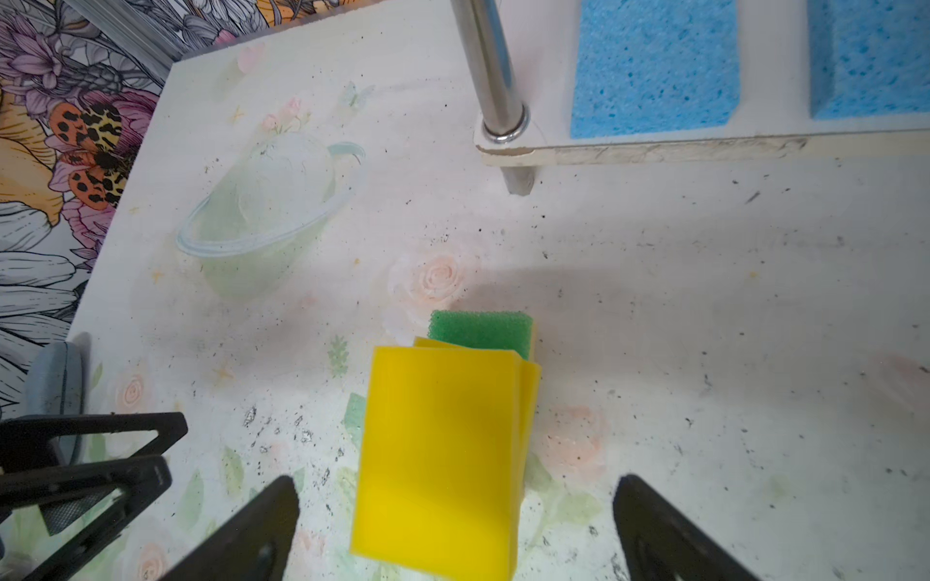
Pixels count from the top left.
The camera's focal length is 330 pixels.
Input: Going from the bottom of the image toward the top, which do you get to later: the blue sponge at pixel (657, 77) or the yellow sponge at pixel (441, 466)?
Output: the blue sponge
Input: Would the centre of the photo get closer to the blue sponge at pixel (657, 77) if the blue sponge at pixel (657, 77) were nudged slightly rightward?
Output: no
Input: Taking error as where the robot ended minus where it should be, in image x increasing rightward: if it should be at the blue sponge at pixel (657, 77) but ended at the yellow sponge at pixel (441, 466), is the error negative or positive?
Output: negative
